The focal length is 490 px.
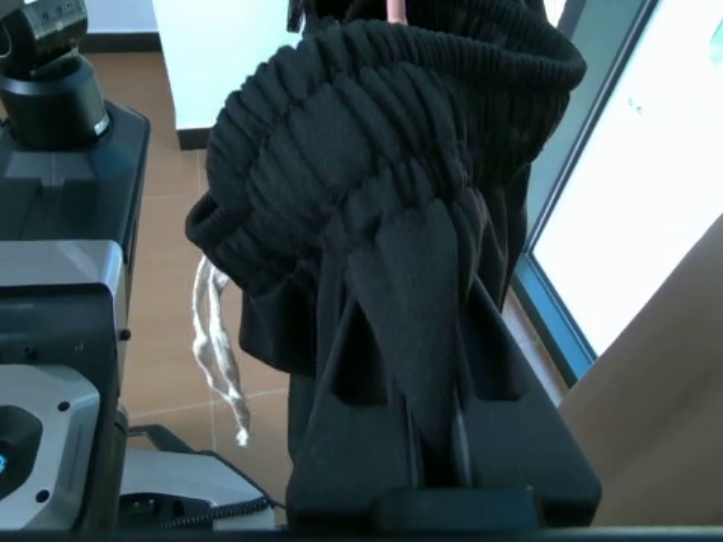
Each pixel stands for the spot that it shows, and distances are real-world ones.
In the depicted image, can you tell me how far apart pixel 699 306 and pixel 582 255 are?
1.998 ft

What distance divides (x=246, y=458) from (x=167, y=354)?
1.136 feet

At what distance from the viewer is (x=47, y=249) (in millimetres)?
417

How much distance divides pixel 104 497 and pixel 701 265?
29.99 inches

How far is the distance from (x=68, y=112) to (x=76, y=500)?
13.94 inches

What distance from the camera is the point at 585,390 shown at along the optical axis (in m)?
0.953

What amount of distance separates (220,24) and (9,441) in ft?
5.193

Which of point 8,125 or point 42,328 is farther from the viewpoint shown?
point 8,125

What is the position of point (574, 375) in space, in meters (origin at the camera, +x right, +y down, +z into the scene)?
(0.564, 0.277, 1.264)

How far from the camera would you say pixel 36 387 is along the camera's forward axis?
1.153 feet

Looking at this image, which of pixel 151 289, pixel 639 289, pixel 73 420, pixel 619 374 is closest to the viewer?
pixel 73 420

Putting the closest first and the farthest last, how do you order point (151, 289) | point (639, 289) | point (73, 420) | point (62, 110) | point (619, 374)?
point (73, 420) → point (62, 110) → point (619, 374) → point (639, 289) → point (151, 289)

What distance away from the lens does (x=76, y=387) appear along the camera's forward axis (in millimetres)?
359

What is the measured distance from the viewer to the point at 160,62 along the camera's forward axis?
2167 mm

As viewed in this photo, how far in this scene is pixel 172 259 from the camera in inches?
57.26

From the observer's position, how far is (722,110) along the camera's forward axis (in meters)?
0.821

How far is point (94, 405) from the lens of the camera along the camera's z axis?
1.170 ft

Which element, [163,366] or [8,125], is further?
[163,366]

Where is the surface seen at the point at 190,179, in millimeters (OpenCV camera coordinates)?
(-588, -315, 1683)

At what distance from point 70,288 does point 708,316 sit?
799 mm

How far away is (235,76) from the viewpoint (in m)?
1.728

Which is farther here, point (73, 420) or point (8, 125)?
point (8, 125)

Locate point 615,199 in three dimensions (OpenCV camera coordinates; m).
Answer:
(0.603, -0.170, 1.131)
